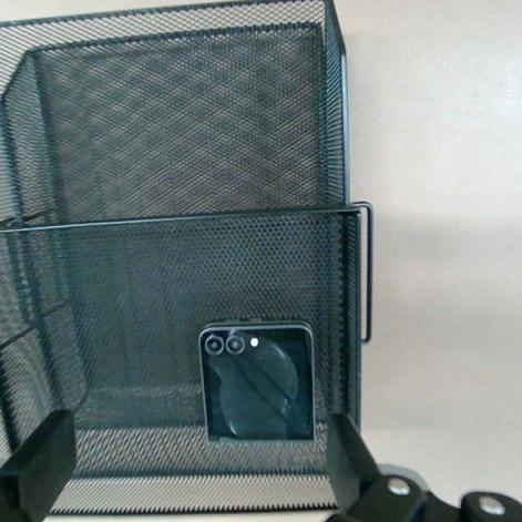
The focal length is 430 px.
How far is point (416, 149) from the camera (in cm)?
36.9
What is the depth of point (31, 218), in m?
0.35
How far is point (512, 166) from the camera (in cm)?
36.9
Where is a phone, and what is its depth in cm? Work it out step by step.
Position in the image: (256, 362)
Edge pixels: (203, 382), (312, 380)
Apparent size = √((312 - 203)² + (382 - 380)²) = 109 px
Actual size ≈ 7.0 cm
Distance = focal length · actual size / apparent size = 430 · 7.0 / 109 = 27.6 cm
